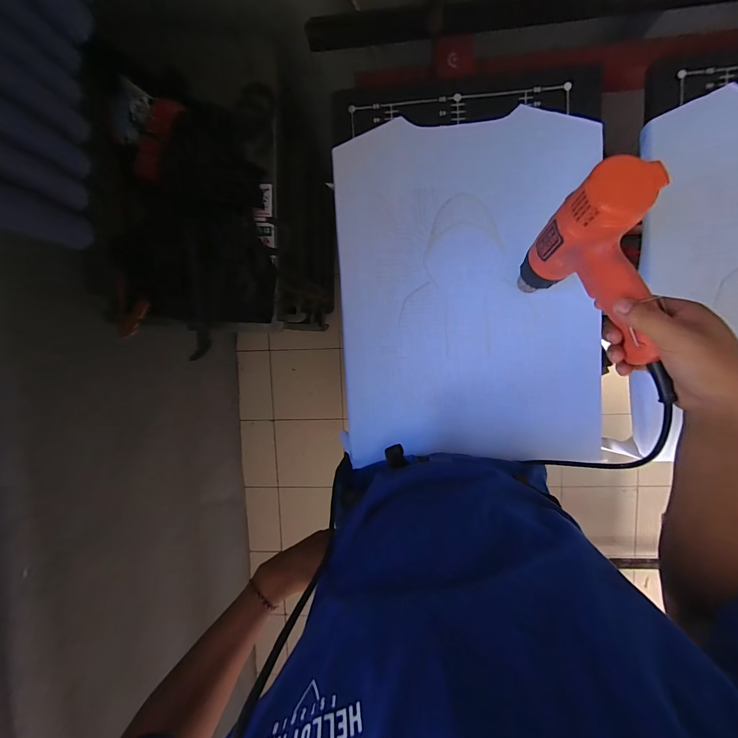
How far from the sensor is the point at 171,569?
101.4cm

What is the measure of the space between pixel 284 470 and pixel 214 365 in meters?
0.611

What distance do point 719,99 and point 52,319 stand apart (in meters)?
1.059

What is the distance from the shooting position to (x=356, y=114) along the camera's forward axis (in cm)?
51.0

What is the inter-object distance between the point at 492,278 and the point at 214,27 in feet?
2.021

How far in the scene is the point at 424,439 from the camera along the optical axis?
55.2 centimetres

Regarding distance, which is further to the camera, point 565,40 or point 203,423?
point 203,423

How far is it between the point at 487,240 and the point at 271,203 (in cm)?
36.9

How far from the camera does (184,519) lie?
107.0 cm

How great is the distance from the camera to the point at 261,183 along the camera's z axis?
1.818ft

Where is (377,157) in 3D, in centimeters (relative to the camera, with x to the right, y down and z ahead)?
(1.4, -33.2, 51.7)

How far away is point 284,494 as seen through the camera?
157.1 centimetres

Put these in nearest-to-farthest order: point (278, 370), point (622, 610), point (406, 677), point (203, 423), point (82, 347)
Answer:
point (406, 677)
point (622, 610)
point (82, 347)
point (203, 423)
point (278, 370)

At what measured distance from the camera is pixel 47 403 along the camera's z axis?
545 mm

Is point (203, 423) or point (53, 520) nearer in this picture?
point (53, 520)

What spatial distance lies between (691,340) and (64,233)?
0.549 metres

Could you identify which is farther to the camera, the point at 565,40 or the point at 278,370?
the point at 278,370

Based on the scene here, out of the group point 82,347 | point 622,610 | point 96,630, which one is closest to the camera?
point 622,610

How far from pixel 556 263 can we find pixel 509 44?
1.967 ft

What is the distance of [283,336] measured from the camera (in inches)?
57.23

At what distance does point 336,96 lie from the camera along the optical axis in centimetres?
52.7

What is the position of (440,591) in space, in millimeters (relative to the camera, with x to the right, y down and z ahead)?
(54, 170, 250)

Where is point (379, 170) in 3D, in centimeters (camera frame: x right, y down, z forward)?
(1.6, -31.4, 52.1)
